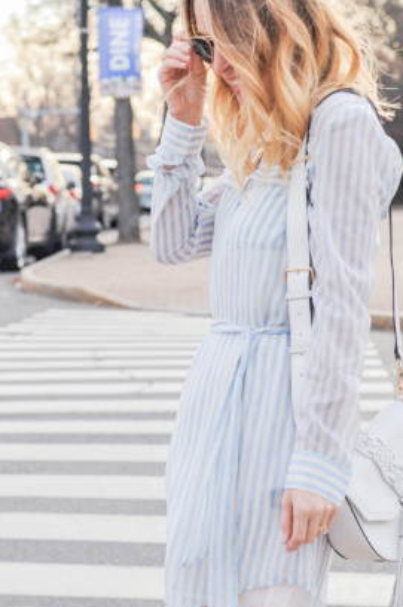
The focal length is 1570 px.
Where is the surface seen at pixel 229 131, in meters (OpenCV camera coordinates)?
(0.05, -0.30, 2.81)

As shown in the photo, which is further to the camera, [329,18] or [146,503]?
[146,503]

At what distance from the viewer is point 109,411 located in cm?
1006

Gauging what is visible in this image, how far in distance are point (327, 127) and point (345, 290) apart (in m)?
0.28

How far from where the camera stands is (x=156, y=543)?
6660 millimetres

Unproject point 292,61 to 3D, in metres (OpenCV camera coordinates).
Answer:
(0.15, -0.41, 2.69)

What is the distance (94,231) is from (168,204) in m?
21.9

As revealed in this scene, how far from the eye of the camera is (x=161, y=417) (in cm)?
980

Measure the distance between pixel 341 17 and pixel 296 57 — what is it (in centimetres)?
12

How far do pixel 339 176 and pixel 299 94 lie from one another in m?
0.16

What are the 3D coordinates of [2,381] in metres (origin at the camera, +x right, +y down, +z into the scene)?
(-1.46, 0.57, 11.60)

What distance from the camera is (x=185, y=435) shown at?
108 inches

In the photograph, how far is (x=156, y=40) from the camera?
111ft

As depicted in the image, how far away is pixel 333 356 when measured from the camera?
8.46 ft

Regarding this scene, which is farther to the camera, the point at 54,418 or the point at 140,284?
the point at 140,284

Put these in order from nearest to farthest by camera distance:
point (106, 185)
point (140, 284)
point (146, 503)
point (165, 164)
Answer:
point (165, 164), point (146, 503), point (140, 284), point (106, 185)

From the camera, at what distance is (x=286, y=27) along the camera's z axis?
8.80ft

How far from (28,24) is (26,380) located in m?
25.1

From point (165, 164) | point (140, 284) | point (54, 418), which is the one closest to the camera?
point (165, 164)

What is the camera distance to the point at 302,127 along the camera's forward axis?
269 centimetres

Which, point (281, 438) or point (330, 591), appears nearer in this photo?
point (281, 438)

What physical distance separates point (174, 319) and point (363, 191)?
1371 centimetres

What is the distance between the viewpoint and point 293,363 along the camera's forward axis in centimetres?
263
